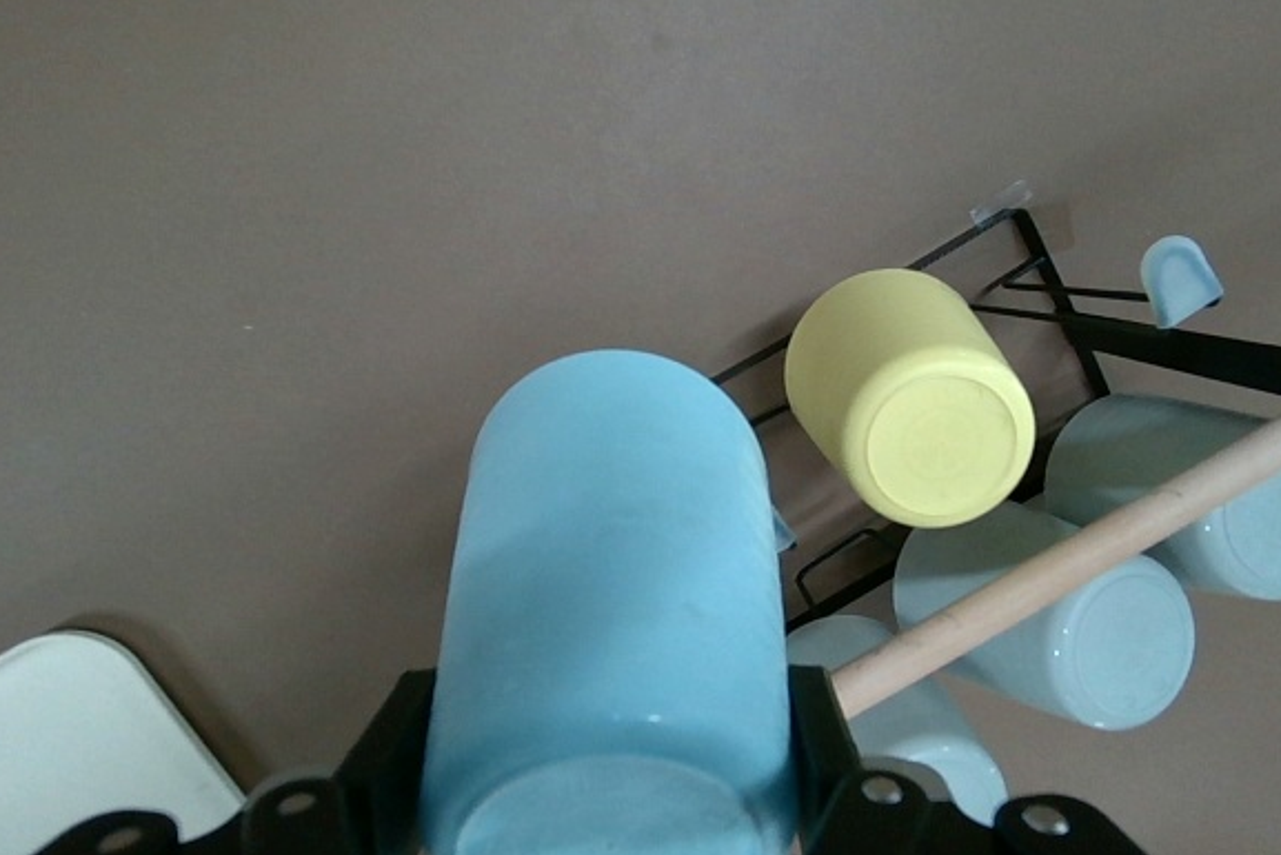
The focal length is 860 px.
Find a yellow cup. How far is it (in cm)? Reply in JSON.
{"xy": [902, 391], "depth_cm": 24.5}
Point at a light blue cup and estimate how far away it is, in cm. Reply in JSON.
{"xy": [607, 738], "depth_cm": 11.9}
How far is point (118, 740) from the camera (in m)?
0.398
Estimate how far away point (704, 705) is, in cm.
12.5
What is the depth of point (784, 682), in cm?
14.5
